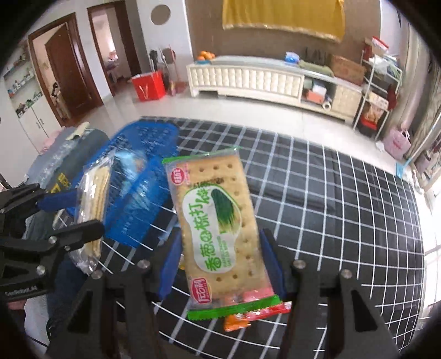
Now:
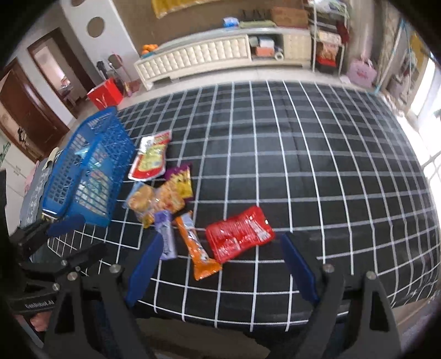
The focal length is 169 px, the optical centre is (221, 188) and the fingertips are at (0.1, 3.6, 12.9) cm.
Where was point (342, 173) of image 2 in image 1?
[362, 263]
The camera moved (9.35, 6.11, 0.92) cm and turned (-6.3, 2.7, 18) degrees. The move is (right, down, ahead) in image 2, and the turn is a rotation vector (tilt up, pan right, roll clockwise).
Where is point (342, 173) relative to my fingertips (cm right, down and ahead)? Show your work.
In image 1: (362, 263)
Lens distortion: too large to triangulate
Estimated depth ~ 25.3 cm
Right of the camera ~ 22.4 cm
Down from the camera ~ -2.7 cm
From the fingertips = (right, down, depth) - fingertips = (22.4, -2.7, 25.3) - (0.1, 3.6, 12.9) = (22.3, -6.3, 12.4) cm
Between the fingers? no
